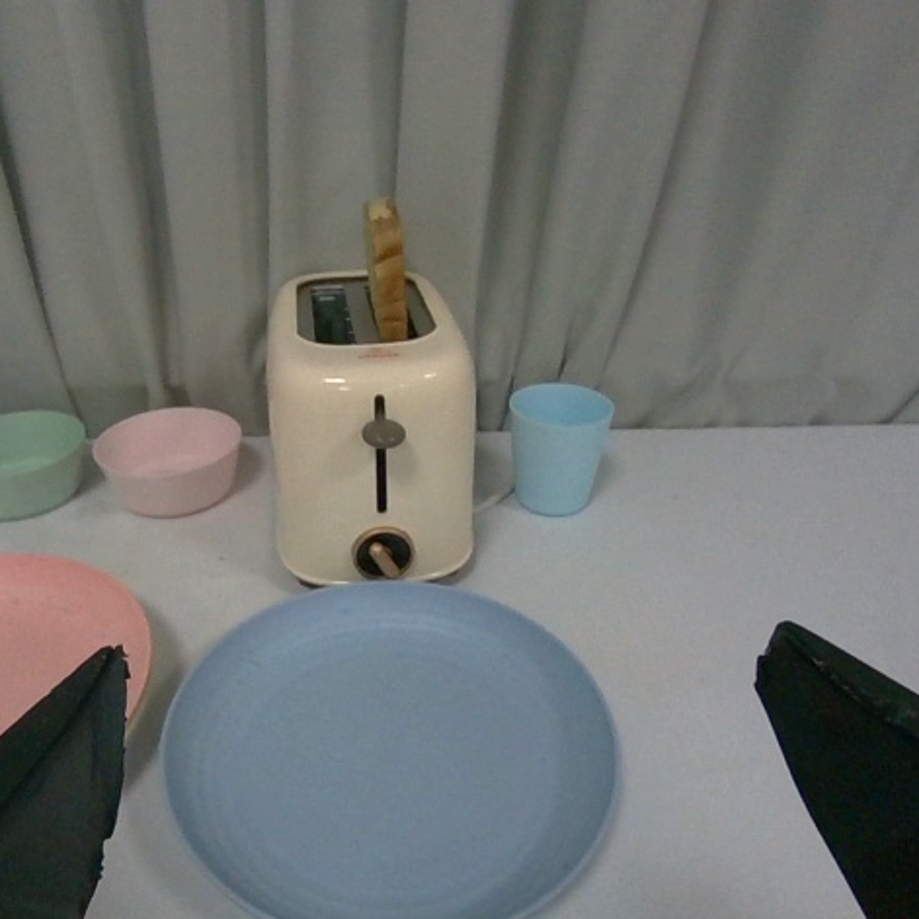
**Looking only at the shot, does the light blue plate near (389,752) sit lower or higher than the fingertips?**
lower

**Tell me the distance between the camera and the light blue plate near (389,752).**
about 0.397 meters

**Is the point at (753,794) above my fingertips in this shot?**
no

